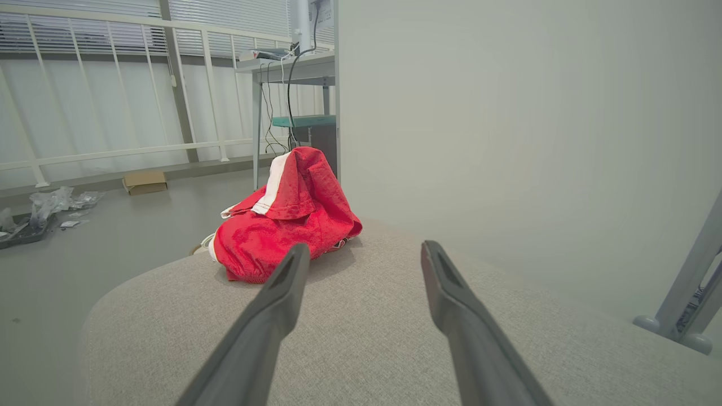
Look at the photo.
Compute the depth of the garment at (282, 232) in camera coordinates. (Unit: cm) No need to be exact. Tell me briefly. Around 37 centimeters.
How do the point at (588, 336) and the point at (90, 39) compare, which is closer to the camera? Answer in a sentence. The point at (588, 336) is nearer the lens.
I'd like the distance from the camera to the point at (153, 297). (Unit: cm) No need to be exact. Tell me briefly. 35 centimeters.
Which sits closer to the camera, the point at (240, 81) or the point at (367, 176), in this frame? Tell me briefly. The point at (367, 176).
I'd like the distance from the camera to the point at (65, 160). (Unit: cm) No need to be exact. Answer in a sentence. It's about 150 centimeters away.
